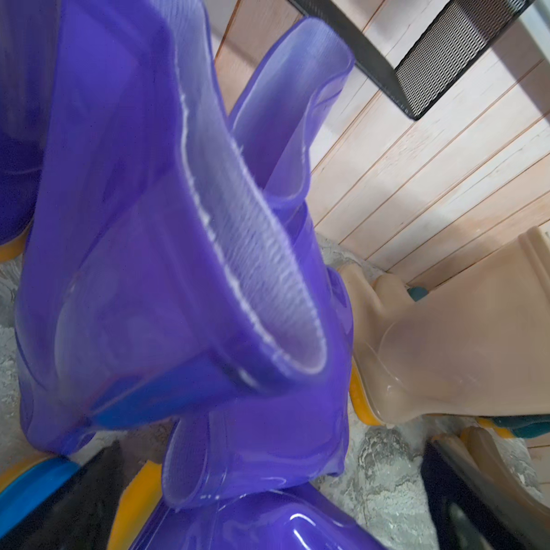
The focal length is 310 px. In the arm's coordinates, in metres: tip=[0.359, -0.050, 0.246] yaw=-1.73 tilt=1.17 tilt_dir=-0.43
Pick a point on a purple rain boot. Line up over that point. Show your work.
Purple rain boot: at (233, 463)
Going straight down, the gripper lands at: (199, 475)
Error right in the picture ≈ 0.017 m
Error up in the picture ≈ 0.006 m
Picture right, in the arm's axes = (cos(yaw), sin(yaw)) = (cos(-1.73), sin(-1.73)) = (-0.159, -0.987)
Picture up, in the arm's axes = (-sin(yaw), cos(yaw)) = (0.987, -0.159)
Move = error right * picture right + error up * picture up = 0.017 * (-0.159, -0.987) + 0.006 * (0.987, -0.159) = (0.003, -0.018) m
Goal = tip + move = (0.359, -0.050) + (0.003, -0.018) = (0.362, -0.068) m
Distance to move = sqrt(0.003^2 + (-0.018)^2) = 0.018 m
Lined up before the move (within 0.02 m)? 0.018 < 0.02, so yes
